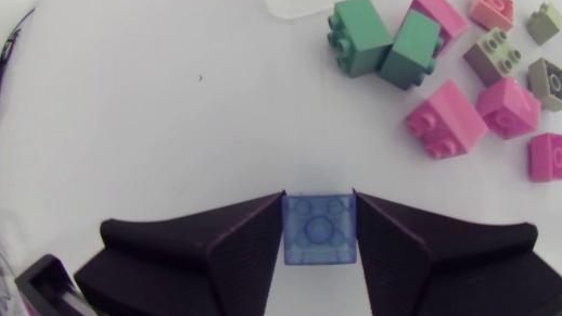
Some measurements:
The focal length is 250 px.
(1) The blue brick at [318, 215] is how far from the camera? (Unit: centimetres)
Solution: 9.3cm
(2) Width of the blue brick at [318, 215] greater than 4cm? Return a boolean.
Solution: false
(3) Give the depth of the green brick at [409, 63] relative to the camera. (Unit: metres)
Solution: 0.109m
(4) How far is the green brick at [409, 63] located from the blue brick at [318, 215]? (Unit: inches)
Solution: 3.2in
